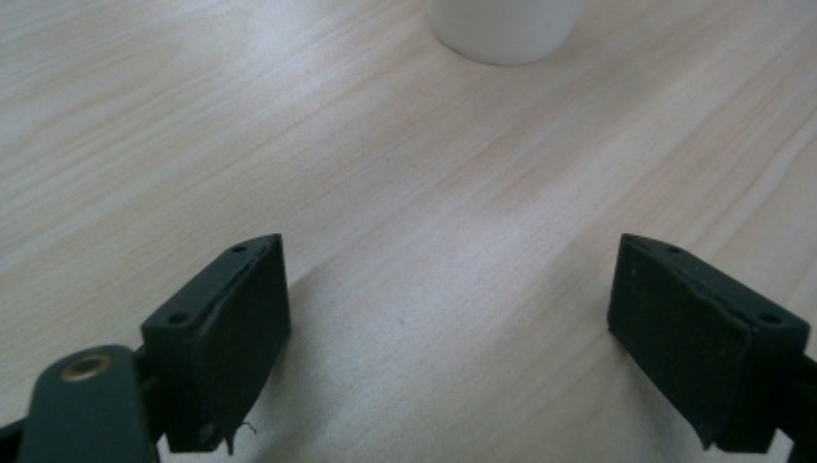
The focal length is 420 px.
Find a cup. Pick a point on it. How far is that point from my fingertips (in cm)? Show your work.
Where the fingertips would meet: at (444, 259), depth ≈ 11.4 cm
Cup: at (505, 33), depth ≈ 14.2 cm
Forward = object depth - fingertip depth = 14.2 - 11.4 = 2.8 cm
Right of the fingertips ≈ 2.3 cm
Down from the fingertips ≈ -7.5 cm
Total distance = √(forward² + right² + down²) = √(2.8² + 2.3² + (-7.5)²) = 8.3 cm
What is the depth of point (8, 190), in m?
0.126
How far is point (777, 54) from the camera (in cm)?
15.9
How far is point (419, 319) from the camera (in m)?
0.112
